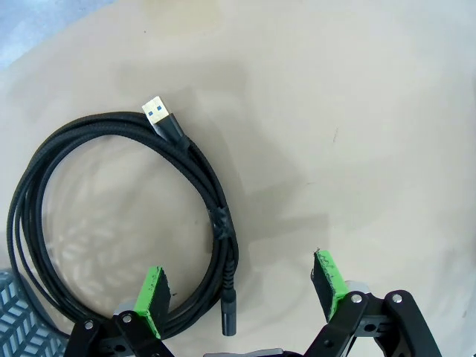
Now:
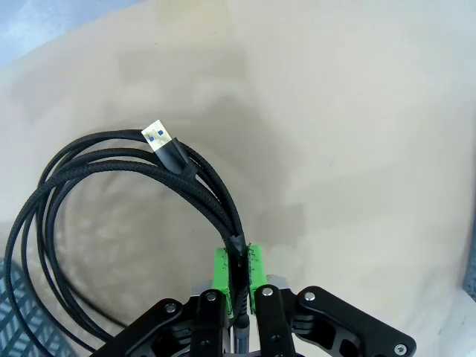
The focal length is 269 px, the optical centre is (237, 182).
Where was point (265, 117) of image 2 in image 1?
[263, 97]
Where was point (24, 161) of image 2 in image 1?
[20, 165]
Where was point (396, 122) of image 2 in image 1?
[399, 94]
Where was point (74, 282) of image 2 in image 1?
[78, 289]
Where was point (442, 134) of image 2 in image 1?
[447, 105]
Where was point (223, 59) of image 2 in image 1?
[215, 41]
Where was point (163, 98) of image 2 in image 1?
[157, 86]
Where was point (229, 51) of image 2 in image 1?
[221, 33]
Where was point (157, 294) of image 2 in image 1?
hidden
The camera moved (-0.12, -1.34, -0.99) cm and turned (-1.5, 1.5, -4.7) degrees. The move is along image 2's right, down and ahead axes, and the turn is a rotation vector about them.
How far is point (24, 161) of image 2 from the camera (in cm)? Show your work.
In image 1: (20, 165)
Lens distortion: too large to triangulate
Estimated depth ~ 15.4 cm
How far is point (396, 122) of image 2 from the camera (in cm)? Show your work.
In image 1: (399, 94)
Lens distortion: too large to triangulate
Estimated depth ~ 17.1 cm
